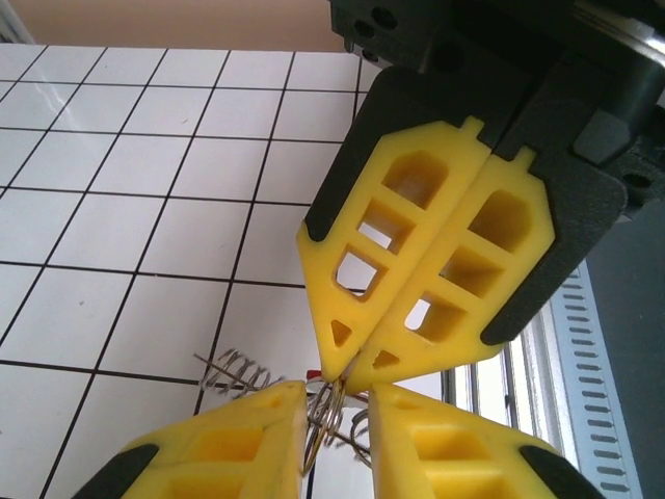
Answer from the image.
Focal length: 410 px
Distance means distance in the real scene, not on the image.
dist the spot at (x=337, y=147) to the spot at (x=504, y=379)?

31 cm

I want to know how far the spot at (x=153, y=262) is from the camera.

42 cm

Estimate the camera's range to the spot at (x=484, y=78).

8 cm

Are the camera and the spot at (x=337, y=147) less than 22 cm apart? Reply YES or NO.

NO

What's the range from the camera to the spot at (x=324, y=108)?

53 cm

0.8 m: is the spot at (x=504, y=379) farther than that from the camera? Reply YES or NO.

NO

